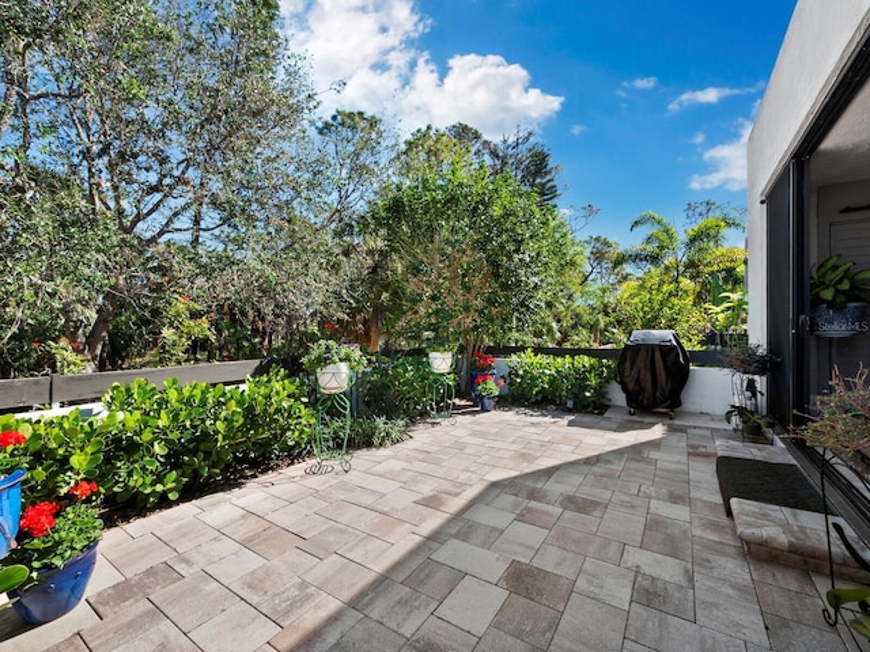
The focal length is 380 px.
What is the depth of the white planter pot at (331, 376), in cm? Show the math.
Endpoints: (316, 378), (349, 378)
Real size ≈ 29.0 cm
Apparent size = 349 − 316 = 33 px
Distance = focal length × real size / apparent size = 380 × 29.0 / 33 = 333.9 cm
